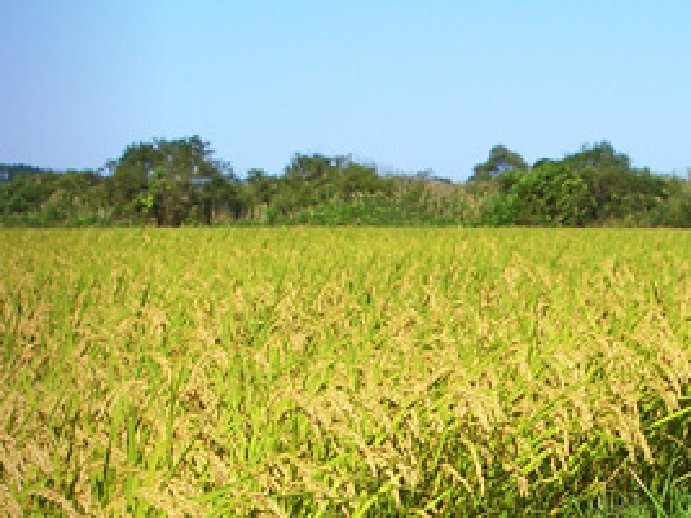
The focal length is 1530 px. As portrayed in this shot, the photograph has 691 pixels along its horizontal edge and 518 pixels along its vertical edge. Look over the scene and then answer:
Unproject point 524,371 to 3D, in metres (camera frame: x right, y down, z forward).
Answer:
(0.48, 0.30, 4.07)

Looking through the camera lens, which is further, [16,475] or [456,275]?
[456,275]

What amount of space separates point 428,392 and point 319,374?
0.49m

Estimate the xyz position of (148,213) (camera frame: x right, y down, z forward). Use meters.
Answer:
(-2.86, -0.66, 22.39)

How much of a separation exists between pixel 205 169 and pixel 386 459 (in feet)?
68.8

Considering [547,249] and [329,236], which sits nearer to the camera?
[547,249]

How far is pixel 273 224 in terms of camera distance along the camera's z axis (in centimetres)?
2653

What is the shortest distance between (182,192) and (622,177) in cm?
1142

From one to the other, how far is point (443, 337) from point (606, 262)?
474cm

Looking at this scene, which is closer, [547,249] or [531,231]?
[547,249]

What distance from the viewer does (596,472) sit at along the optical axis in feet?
15.1

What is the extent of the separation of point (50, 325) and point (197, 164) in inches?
698

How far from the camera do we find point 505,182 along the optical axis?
3148 cm

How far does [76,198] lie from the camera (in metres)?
20.7

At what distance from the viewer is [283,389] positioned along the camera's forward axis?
12.8 feet

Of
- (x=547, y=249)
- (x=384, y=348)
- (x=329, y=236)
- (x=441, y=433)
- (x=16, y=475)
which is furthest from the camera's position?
(x=329, y=236)

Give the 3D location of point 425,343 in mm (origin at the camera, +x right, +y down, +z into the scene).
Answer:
(269, 281, 5091)

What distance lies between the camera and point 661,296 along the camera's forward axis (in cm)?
701

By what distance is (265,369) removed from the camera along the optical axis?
4357 millimetres

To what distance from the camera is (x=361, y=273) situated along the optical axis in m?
9.54

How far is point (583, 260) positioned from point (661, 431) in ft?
25.2

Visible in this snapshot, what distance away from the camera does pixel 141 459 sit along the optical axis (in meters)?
3.35

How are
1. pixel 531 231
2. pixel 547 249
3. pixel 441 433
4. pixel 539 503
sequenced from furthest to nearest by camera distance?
pixel 531 231 → pixel 547 249 → pixel 539 503 → pixel 441 433
